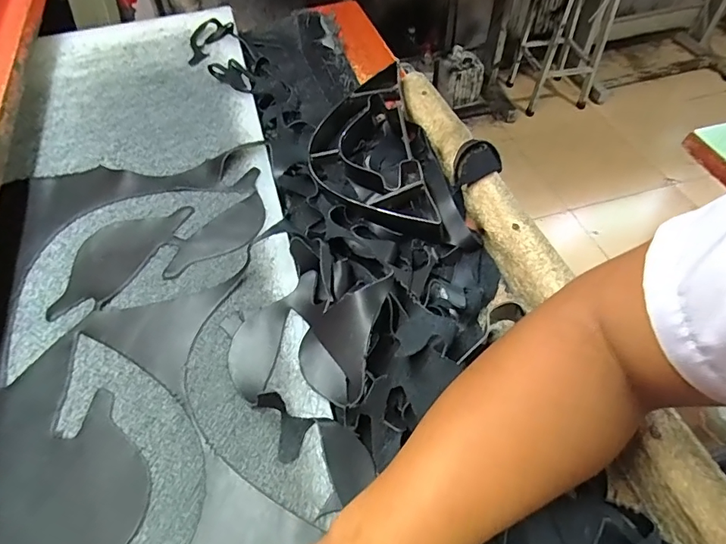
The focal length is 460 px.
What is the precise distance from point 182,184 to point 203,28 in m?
0.337

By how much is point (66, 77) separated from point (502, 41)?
6.684ft

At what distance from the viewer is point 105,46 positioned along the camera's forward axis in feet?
2.214

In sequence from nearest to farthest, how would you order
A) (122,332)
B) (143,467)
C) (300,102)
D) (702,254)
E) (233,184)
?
(702,254) → (143,467) → (122,332) → (233,184) → (300,102)

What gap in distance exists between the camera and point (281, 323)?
397mm

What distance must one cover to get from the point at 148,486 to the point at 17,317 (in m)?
0.207

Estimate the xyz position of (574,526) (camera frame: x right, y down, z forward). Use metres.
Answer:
(0.142, 0.171, 0.309)

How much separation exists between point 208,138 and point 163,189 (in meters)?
0.093

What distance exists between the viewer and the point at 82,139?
0.550 m

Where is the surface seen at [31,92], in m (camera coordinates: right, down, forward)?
(-0.438, -0.238, 0.605)

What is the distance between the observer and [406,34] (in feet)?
6.613

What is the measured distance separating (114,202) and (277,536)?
372mm

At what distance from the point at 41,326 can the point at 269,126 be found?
0.350m

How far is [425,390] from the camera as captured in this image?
1.132 feet

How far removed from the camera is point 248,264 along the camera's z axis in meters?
0.432

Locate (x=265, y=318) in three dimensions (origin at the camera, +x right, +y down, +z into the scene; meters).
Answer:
(-0.085, 0.041, 0.400)

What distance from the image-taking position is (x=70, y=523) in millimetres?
303

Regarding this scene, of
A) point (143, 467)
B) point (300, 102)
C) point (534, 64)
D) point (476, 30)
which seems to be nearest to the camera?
point (143, 467)

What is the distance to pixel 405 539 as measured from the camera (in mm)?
240

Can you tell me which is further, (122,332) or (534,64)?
(534,64)

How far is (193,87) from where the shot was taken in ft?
1.991

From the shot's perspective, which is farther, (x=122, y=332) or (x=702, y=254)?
(x=122, y=332)
